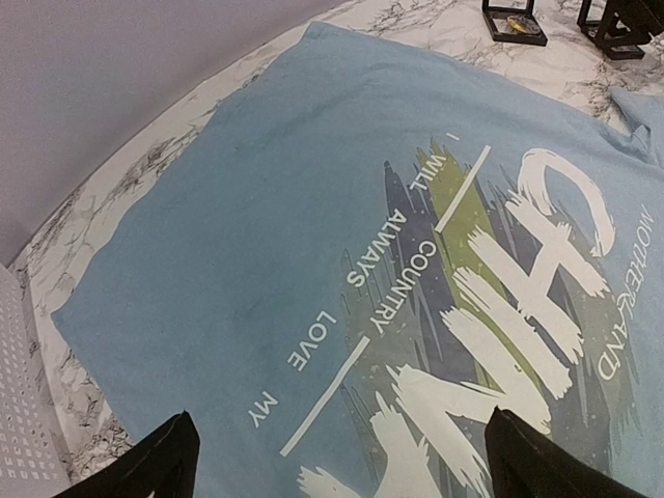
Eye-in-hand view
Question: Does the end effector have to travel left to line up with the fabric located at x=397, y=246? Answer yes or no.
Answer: no

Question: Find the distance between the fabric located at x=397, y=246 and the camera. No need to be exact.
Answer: about 25 cm

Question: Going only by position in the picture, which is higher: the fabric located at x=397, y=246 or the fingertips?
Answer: the fabric located at x=397, y=246

